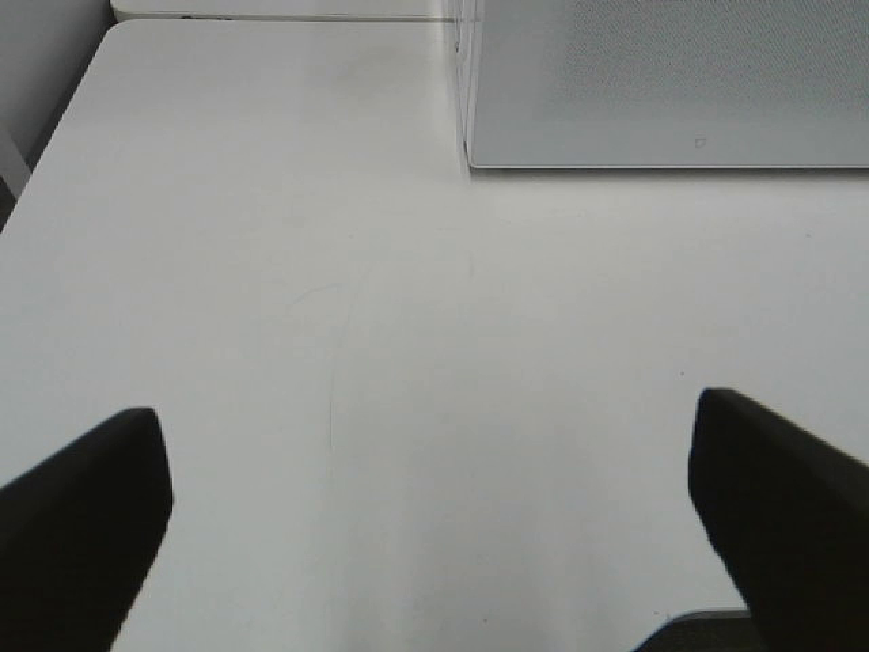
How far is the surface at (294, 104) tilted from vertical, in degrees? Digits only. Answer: 90
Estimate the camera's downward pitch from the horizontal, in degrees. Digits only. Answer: 54
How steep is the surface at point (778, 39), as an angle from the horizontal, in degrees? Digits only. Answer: 89
